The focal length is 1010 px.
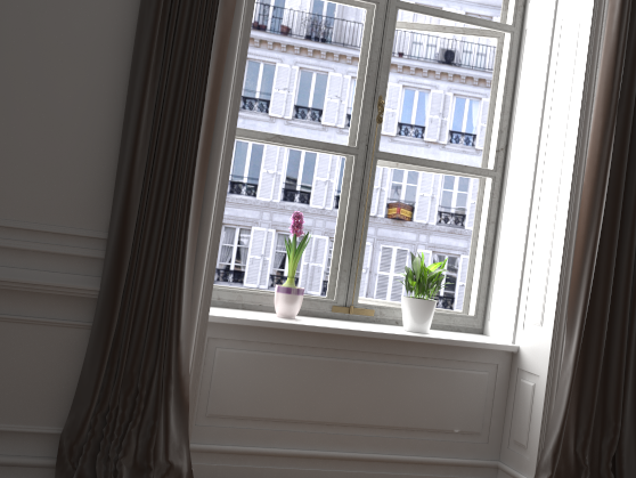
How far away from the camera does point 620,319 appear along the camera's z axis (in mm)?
4217

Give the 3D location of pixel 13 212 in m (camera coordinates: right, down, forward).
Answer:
(-1.09, -0.10, 3.75)

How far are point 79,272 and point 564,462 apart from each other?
6.91 ft

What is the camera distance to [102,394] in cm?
375

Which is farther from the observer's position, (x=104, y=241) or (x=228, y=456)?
(x=228, y=456)

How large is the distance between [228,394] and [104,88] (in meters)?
1.38

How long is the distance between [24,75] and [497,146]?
229 cm

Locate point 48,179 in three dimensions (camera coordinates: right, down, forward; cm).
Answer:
(-98, -22, 378)

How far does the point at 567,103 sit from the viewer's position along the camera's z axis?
174 inches

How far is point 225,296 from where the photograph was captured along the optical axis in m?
4.62

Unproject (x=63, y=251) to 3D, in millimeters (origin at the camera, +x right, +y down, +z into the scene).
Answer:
(-920, 41, 3785)

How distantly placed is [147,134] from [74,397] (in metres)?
0.98

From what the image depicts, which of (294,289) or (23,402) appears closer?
(23,402)

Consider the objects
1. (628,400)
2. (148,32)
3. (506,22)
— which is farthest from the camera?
(506,22)

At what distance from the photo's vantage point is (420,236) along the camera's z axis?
7.79m

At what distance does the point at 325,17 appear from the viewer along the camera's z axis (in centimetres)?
764

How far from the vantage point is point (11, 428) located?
3.77m

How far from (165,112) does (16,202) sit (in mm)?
618

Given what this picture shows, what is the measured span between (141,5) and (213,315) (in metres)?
1.29

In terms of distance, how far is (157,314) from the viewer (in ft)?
12.4

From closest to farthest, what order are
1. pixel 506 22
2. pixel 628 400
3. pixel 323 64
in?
pixel 628 400 → pixel 506 22 → pixel 323 64

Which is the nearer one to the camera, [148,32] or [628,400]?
[148,32]

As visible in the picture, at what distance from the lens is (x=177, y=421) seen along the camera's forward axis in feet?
12.5
